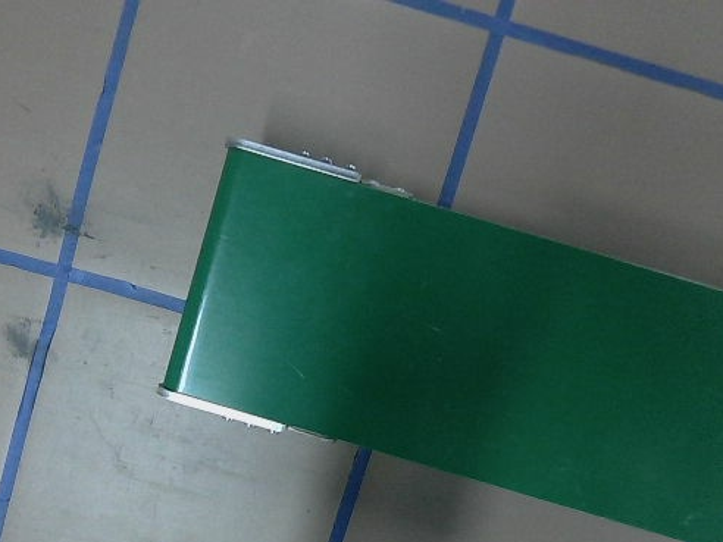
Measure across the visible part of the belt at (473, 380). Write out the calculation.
Real size ≈ 14.7 cm
Edge pixels: (448, 470), (517, 231)
Size in pixels = √((517 - 448)² + (470 - 231)²) = 249 px
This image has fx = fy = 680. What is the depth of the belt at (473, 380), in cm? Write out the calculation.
Depth = focal length · real size / size in pixels = 680 · 14.7 / 249 = 40.1 cm
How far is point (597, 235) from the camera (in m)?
0.462
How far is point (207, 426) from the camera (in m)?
0.487
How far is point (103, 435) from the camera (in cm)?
49.1
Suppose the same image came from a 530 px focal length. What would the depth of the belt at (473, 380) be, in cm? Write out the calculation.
Depth = focal length · real size / size in pixels = 530 · 14.7 / 249 = 31.3 cm
